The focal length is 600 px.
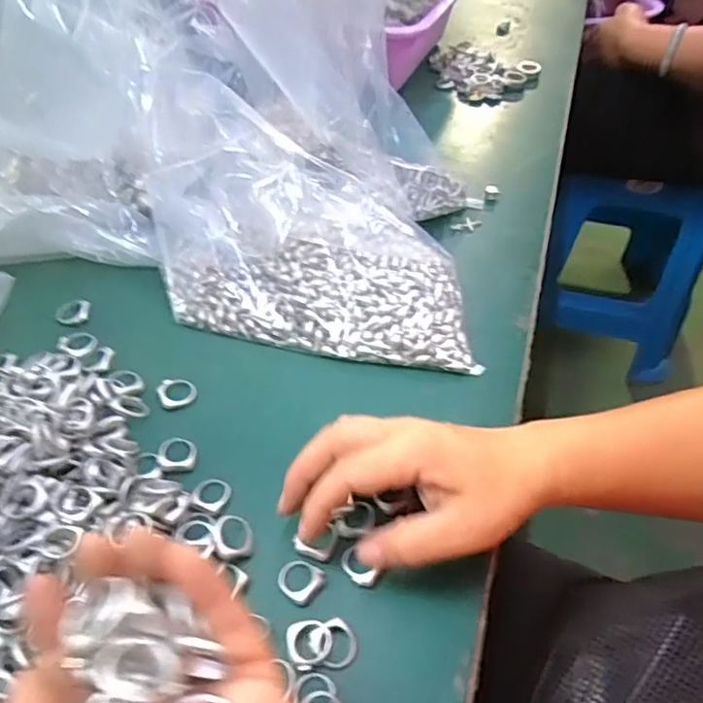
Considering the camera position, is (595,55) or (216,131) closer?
(216,131)

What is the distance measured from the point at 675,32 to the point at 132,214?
2.211 feet

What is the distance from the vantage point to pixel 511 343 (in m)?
0.427

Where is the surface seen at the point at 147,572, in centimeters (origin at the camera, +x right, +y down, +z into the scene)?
(-6.7, 7.3, 19.7)

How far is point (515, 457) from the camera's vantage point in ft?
0.993

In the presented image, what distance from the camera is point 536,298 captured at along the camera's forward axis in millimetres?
454

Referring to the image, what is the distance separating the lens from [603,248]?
1430 millimetres

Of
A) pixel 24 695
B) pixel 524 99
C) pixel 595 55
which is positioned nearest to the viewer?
pixel 24 695

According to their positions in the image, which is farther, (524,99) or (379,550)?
(524,99)

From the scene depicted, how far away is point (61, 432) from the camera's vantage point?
355mm

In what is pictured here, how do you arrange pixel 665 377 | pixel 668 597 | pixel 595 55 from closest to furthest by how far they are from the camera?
pixel 668 597 → pixel 595 55 → pixel 665 377

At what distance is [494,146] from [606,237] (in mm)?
933

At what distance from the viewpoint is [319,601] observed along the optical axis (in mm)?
311

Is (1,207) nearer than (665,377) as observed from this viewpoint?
Yes

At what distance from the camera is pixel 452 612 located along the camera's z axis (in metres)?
0.314

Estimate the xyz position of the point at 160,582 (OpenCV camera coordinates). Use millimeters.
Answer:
(-63, 76, 196)

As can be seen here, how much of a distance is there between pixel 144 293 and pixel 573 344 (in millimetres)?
957

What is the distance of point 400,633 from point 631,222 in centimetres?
128.0

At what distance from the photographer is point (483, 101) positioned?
2.093 feet

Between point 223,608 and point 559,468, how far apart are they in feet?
0.598

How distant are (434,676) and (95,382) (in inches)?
10.57

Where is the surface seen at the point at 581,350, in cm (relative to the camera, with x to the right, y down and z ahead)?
(46.6, -0.3, 121.1)

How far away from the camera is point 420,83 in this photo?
66.5cm
